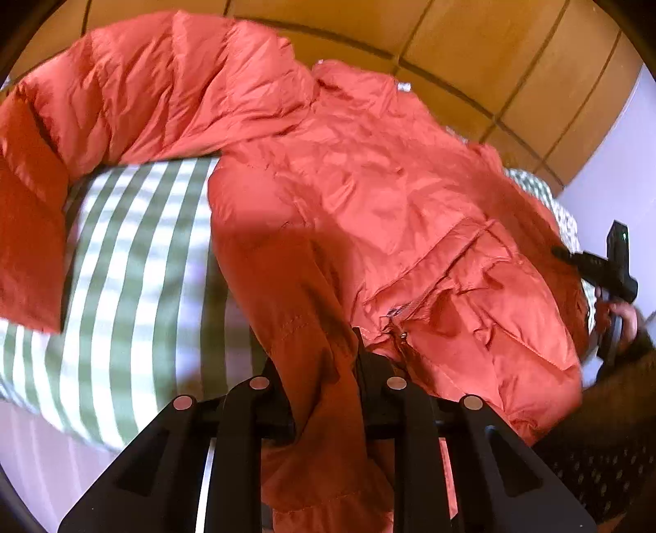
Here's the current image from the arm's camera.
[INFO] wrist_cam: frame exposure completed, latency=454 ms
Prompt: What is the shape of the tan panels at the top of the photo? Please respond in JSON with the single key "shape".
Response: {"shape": "four-sided"}

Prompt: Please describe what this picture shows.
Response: A red-orange puffy jacket lies spread over a green-and-white checked cloth, with black gripper jaws in the foreground and a hand holding a black device at the right.

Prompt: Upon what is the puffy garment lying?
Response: On a checked cloth

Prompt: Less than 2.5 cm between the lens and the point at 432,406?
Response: no

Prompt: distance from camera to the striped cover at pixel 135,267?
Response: Maybe 12.7 cm.

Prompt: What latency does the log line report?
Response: 454 ms

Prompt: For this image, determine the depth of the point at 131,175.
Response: Around 16.2 cm.

